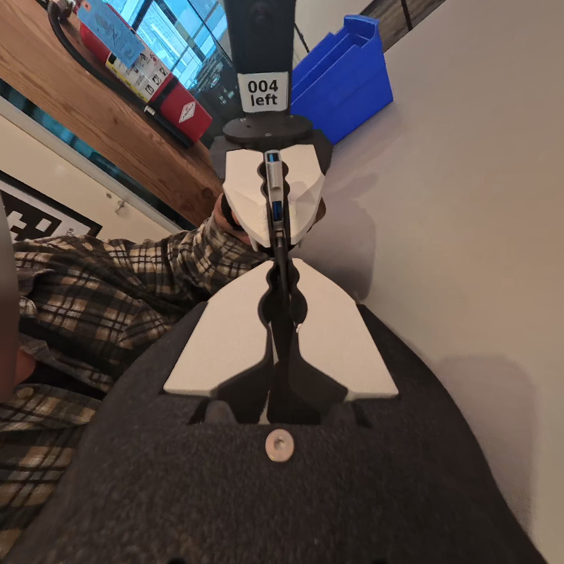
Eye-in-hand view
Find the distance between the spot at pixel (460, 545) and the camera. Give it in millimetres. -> ~38 millimetres
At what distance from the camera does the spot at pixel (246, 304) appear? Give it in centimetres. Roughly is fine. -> ~9 centimetres
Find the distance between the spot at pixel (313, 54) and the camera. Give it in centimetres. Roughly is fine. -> ~48 centimetres
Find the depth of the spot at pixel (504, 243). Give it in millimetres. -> ~181 millimetres
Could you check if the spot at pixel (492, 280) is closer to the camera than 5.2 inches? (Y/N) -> N
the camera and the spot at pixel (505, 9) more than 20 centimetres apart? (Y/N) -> Y
